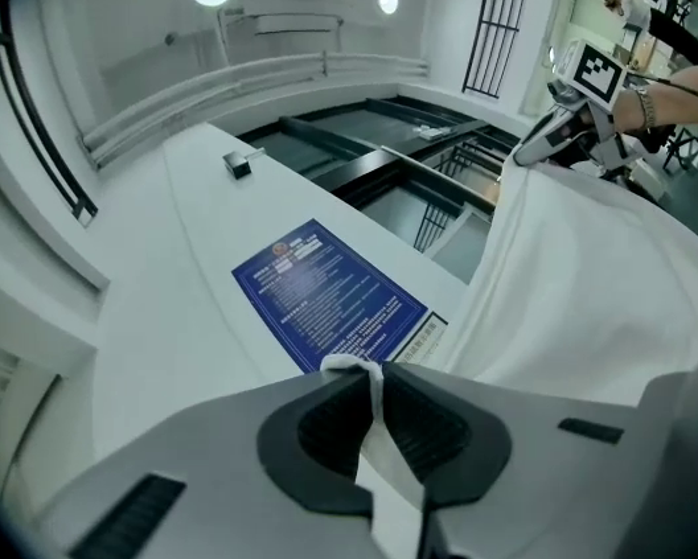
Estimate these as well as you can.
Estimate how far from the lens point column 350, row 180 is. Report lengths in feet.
4.0 ft

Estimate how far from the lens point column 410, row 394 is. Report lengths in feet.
0.3 ft

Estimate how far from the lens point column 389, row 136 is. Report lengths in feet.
7.1 ft

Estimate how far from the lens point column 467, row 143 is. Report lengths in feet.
5.4 ft

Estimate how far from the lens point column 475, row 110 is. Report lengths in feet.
7.7 ft

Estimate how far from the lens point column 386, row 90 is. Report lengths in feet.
9.6 ft

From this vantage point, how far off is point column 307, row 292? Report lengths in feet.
1.7 ft

